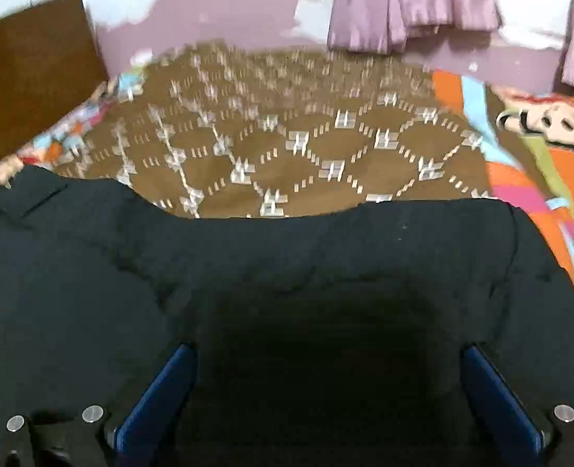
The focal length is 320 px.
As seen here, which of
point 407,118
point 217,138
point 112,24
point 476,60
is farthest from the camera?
point 112,24

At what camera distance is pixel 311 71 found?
73.1 centimetres

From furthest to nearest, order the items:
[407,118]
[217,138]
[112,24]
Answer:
[112,24]
[217,138]
[407,118]

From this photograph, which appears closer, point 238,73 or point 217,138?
point 217,138

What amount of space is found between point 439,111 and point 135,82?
0.78 meters

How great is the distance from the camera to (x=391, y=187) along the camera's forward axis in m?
0.30

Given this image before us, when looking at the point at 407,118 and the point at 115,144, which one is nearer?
the point at 407,118

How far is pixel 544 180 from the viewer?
39.5cm

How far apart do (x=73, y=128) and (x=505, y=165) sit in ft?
3.11

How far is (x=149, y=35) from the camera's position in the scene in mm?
1002

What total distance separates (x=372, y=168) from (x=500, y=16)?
0.85 meters

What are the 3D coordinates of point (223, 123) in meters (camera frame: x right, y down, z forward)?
(-0.096, -0.162, 0.451)

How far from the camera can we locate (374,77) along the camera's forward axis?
0.61m

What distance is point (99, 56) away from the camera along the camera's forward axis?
104.2cm

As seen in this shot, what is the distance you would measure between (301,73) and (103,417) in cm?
81.0

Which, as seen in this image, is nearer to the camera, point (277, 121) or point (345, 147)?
point (345, 147)

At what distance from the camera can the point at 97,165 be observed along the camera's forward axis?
1.279ft

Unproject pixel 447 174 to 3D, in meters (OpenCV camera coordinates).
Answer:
(0.158, -0.061, 0.290)

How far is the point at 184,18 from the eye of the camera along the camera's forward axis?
937mm

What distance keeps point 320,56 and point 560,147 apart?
650mm

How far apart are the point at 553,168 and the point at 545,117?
0.825 ft

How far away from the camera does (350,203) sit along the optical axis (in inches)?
11.70

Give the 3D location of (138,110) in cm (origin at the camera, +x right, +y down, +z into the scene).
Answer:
(-33.5, -27.2, 62.5)
